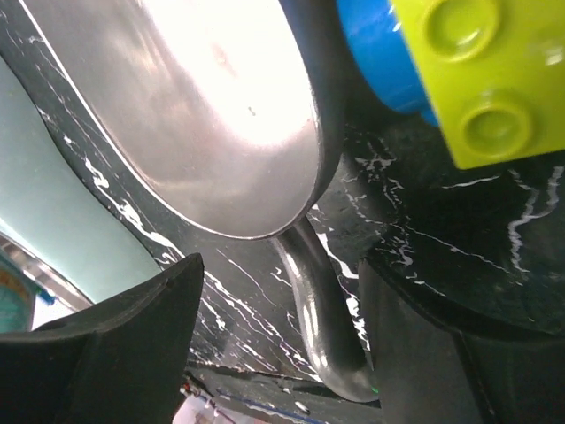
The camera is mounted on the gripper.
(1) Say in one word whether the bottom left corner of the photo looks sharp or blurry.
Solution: Blurry
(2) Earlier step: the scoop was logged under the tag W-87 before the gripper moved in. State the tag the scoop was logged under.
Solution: Tag W-87
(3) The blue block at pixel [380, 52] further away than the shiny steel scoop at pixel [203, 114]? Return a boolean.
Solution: false
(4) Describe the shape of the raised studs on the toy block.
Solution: The studs are round, with a circular raised rim.
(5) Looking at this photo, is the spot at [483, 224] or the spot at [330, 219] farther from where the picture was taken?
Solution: the spot at [330, 219]
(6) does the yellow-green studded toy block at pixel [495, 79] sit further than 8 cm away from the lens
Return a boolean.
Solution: false
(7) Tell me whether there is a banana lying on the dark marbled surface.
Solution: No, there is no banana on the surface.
